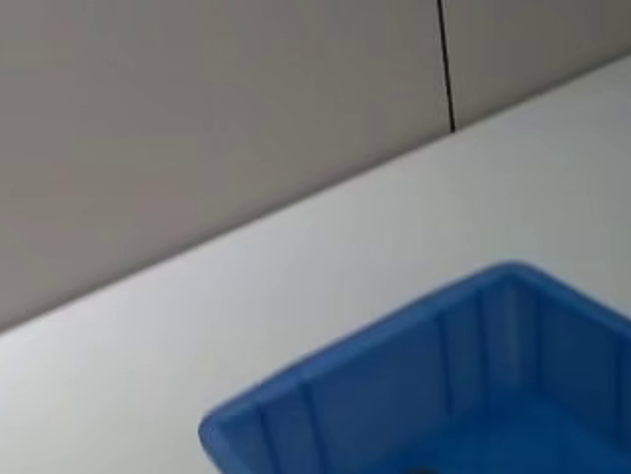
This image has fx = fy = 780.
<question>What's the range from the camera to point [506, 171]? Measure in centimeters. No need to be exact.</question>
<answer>62</answer>
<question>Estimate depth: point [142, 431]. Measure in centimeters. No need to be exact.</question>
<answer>43</answer>
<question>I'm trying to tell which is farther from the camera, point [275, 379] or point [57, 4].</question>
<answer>point [57, 4]</answer>
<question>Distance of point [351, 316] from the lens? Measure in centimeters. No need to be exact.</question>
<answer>49</answer>
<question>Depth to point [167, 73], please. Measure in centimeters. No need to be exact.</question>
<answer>55</answer>
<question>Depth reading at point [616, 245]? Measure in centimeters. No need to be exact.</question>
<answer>51</answer>
